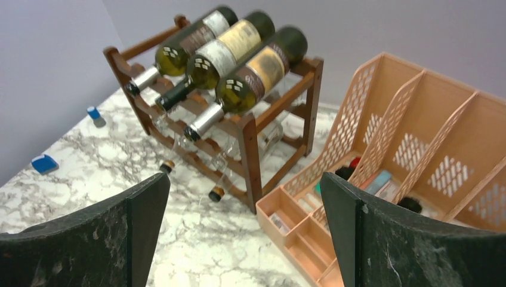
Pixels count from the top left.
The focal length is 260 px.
> Which item is farther from the fingertips of the robot's gripper, the labelled bottle at (244, 86) or the wine rack at (243, 127)?
the labelled bottle
> Need to move the gripper away from the wine bottle at (178, 48) — which way sideways should it go?
right
> Down or up: in the picture, where is the wine bottle at (178, 48) compared with the wine rack at (243, 127)?
up
